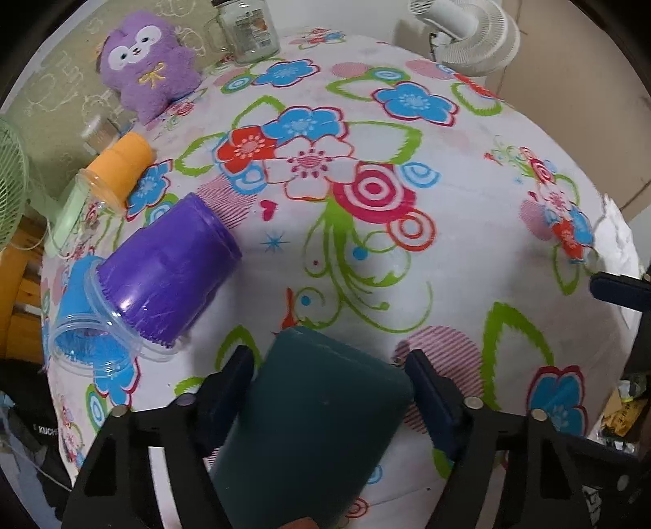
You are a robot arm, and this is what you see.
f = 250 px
At what distance from the camera does the spot at (374,83) appear? Give it in inches.
The depth of the spot at (374,83) is 7.8 inches.

What's the depth of the spot at (475,298) in this frame? Give it in inches.
The z-distance from the camera to the spot at (475,298) is 5.1 inches.

Please tell me the depth of the spot at (437,211) as seen from the camera. Give it in inches.
The z-distance from the camera to the spot at (437,211) is 5.8 inches.

Next, the distance between the spot at (374,83) and the spot at (151,195). Give it in inches.
The distance from the spot at (374,83) to the spot at (151,195) is 10.2 inches.

What distance is the spot at (272,476) from the camera at? Give it in inches.
The distance from the camera to the spot at (272,476) comes out to 3.0 inches.

